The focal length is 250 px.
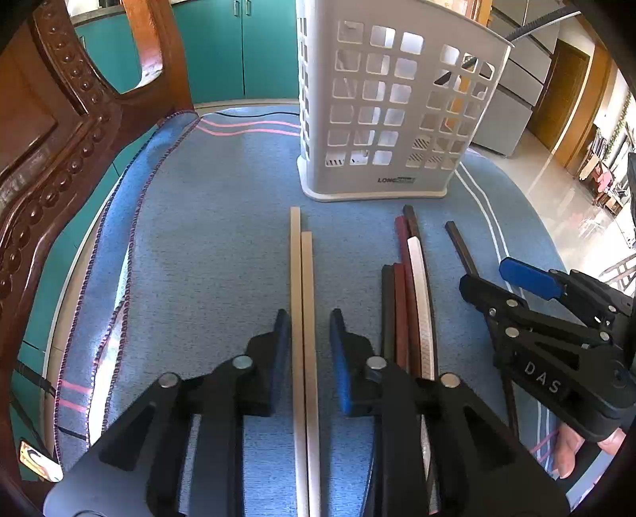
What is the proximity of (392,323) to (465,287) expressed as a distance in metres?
0.057

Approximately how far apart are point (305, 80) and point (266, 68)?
134.1cm

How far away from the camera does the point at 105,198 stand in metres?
0.699

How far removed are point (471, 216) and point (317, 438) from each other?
0.203 m

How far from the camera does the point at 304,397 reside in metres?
0.106

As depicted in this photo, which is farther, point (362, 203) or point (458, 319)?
point (362, 203)

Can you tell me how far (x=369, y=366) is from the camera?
0.076m

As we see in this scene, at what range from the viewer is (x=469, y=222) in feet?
0.569

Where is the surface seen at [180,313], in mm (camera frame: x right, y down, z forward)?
(-71, 32, 122)

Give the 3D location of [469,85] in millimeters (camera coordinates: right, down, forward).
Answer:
(105, -111, 102)

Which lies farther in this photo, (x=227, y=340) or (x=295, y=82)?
(x=295, y=82)

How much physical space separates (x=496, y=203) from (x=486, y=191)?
0.054 ft

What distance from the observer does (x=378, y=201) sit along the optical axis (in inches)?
7.25

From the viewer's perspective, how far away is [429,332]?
0.119 metres

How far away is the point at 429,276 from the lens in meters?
0.146

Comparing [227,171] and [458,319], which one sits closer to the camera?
[458,319]

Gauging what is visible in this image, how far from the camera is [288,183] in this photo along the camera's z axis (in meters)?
0.188

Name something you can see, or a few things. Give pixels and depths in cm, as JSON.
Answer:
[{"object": "white basket", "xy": [382, 119], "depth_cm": 12.9}, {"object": "blue cloth", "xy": [207, 247], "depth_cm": 14.8}]
